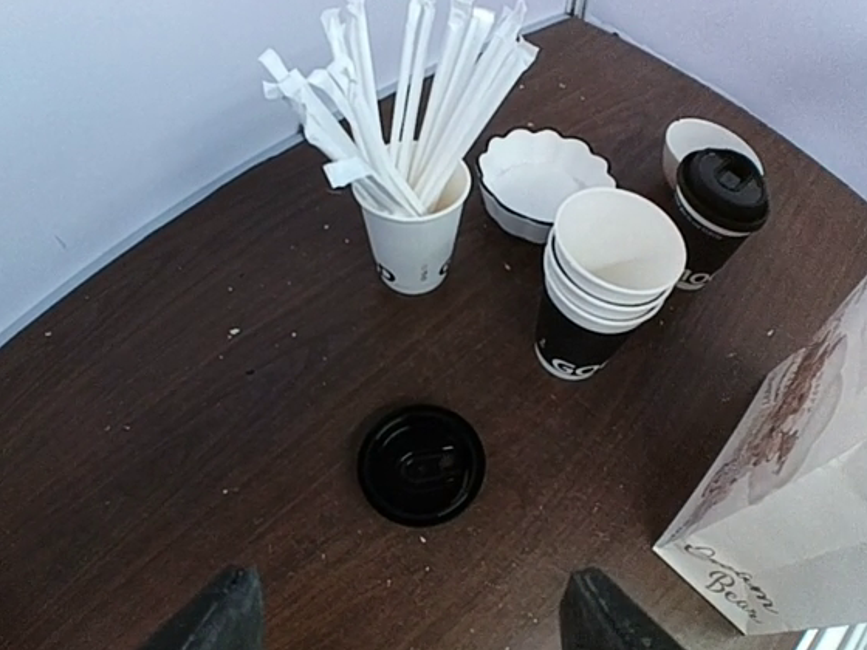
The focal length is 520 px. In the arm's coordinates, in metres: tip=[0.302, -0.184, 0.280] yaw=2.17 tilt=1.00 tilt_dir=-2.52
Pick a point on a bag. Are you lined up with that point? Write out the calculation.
Bag: at (781, 536)
Spot straight below the gripper: (428, 621)
Error right in the image: about 0.191 m
Error up in the image: about 0.019 m
Image right, in the arm's axes = (cos(yaw), sin(yaw)) = (cos(2.17), sin(2.17)) = (-0.564, 0.826)
Image up, in the arm's axes = (-sin(yaw), cos(yaw)) = (-0.826, -0.564)
Move = error right * image right + error up * image up = 0.191 * (-0.564, 0.826) + 0.019 * (-0.826, -0.564) = (-0.123, 0.147) m
Goal = tip + move = (0.302, -0.184) + (-0.123, 0.147) = (0.179, -0.037) m
Length of the move = sqrt((-0.123)^2 + 0.147^2) = 0.192 m
Lined up (within 0.02 m)? 0.192 >= 0.02, so no
